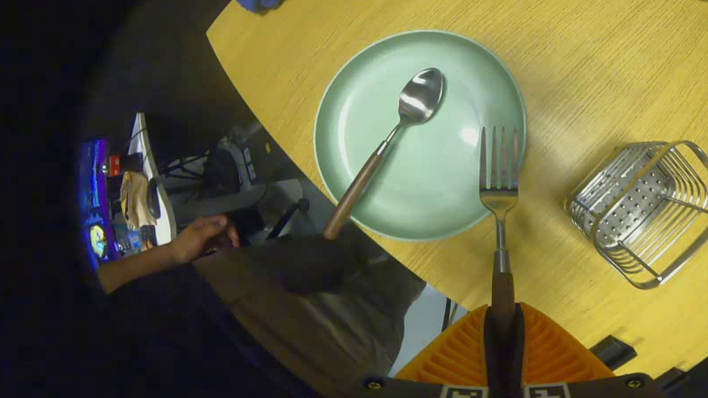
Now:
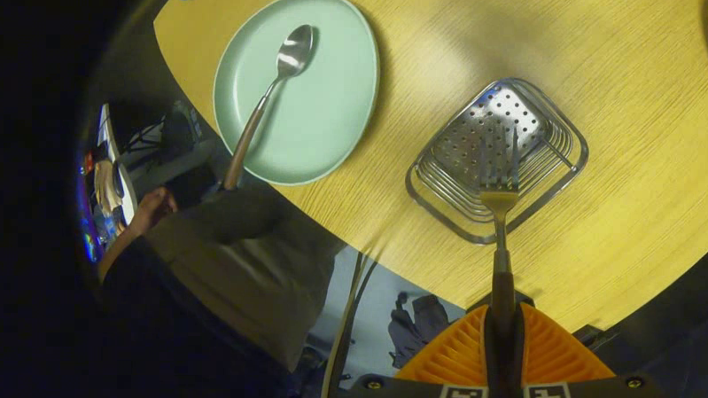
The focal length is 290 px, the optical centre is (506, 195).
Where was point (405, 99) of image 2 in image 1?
[541, 158]
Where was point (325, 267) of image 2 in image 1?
[399, 327]
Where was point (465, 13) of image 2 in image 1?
[592, 77]
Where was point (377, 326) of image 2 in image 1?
hidden
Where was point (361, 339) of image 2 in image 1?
hidden
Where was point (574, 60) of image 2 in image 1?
[683, 123]
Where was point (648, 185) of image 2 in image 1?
out of view
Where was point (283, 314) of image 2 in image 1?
[360, 370]
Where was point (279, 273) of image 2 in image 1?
[356, 328]
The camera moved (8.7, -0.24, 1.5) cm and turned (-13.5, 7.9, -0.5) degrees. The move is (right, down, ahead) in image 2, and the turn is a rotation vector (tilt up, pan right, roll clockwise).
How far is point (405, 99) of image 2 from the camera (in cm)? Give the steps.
Match in image 1: (541, 158)
Lens distortion: too large to triangulate
Depth ~ 23.4 cm
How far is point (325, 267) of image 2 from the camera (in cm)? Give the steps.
Match in image 1: (399, 327)
Lens distortion: too large to triangulate
Depth ~ 46.5 cm
